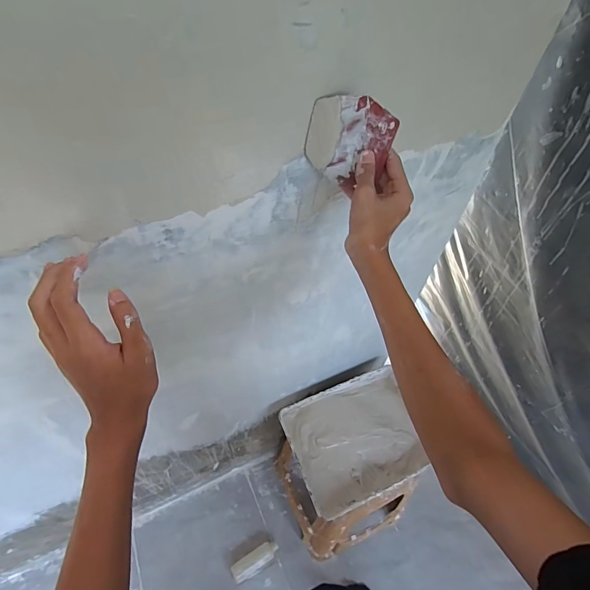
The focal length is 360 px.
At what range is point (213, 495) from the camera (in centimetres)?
122.8

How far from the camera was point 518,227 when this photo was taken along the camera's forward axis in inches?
30.59

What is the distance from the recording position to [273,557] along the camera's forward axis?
1.112 meters

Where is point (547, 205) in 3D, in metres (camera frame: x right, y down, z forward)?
(0.488, -0.173, 0.691)

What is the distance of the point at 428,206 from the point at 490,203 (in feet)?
0.989

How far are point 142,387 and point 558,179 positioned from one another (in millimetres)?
761

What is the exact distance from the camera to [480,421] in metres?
0.321

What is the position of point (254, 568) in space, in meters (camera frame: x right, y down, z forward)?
(-0.123, 0.829, 1.082)

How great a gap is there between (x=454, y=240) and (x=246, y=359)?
66.3cm

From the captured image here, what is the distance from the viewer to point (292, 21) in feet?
1.107

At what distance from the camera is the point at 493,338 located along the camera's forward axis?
3.348 feet

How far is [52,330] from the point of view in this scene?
28.0cm

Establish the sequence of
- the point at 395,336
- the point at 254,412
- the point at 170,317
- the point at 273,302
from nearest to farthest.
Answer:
the point at 395,336, the point at 170,317, the point at 273,302, the point at 254,412

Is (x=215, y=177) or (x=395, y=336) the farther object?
(x=215, y=177)

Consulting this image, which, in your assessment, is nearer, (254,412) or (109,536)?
(109,536)

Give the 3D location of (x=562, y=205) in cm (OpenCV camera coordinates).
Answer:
(50.0, -16.8, 66.7)

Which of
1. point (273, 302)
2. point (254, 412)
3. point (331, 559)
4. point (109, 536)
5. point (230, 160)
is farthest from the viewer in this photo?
point (331, 559)

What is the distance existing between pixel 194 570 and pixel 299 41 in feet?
4.506

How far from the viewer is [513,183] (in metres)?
0.741

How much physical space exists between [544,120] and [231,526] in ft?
4.467

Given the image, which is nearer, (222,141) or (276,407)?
(222,141)

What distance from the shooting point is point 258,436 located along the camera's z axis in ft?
3.714

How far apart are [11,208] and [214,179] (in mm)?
201
